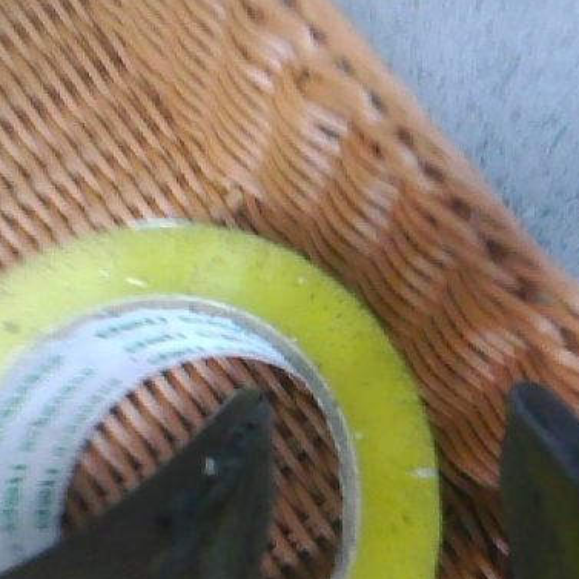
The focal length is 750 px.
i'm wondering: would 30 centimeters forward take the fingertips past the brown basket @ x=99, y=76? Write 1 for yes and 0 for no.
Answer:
1
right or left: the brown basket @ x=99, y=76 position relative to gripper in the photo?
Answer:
Left.
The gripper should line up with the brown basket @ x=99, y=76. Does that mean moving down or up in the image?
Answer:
Up.
